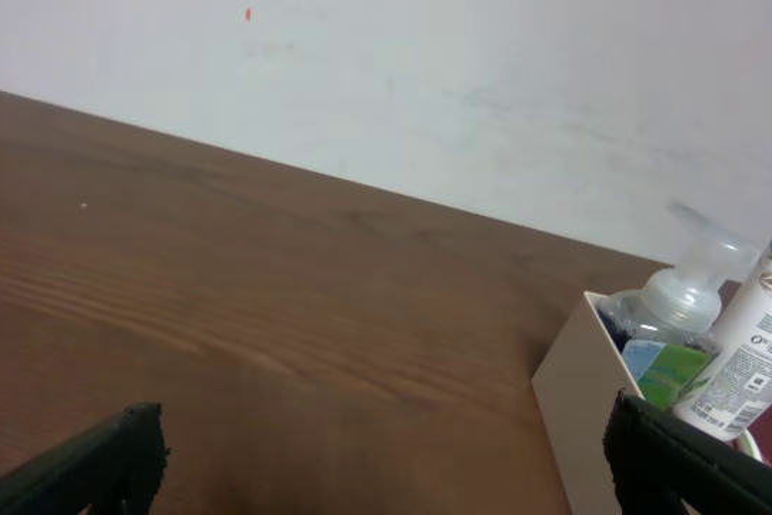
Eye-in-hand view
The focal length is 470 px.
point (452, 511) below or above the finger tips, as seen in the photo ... below
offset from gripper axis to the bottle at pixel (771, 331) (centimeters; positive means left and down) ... [-24.6, 9.4]
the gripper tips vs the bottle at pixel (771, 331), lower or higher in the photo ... lower
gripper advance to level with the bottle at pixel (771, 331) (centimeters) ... 16.7
